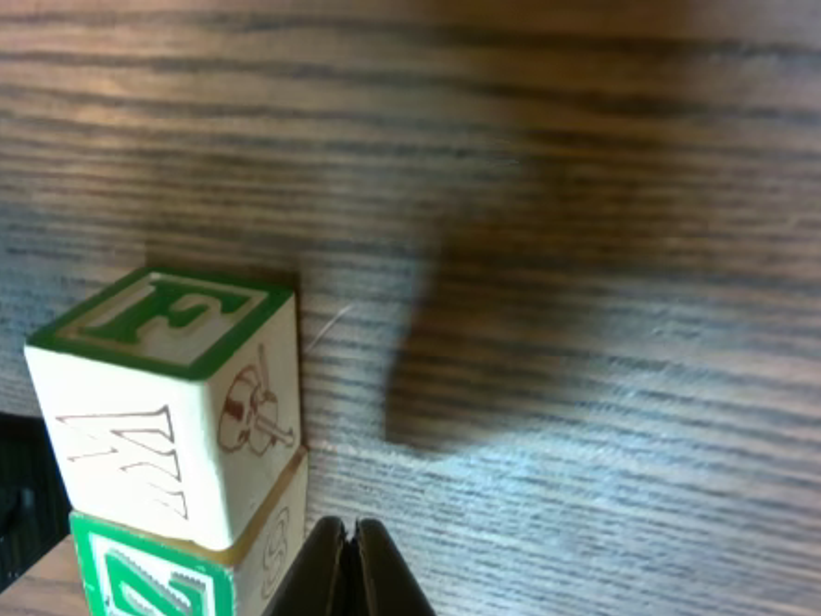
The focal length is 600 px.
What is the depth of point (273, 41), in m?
0.080
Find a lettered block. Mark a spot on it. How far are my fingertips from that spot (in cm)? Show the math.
Where the fingertips would meet: pixel (345, 552), depth ≈ 9.5 cm
Lettered block: pixel (164, 364), depth ≈ 7.7 cm
Ahead = object depth − fingertip depth = 7.7 − 9.5 = -1.8 cm
Right of the fingertips ≈ -2.3 cm
Down from the fingertips ≈ -3.1 cm
Straight-line distance = √(ahead² + right² + down²) = √((-1.8)² + (-2.3)² + (-3.1)²) = 4.3 cm
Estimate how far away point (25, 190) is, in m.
0.106
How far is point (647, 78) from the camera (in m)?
0.068
